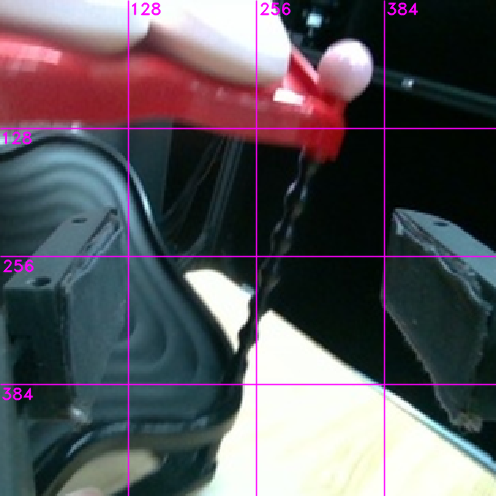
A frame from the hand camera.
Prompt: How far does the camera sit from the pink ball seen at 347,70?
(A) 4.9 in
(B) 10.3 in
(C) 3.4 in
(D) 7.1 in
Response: (B)

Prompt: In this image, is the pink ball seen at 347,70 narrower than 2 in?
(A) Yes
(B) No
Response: (A)

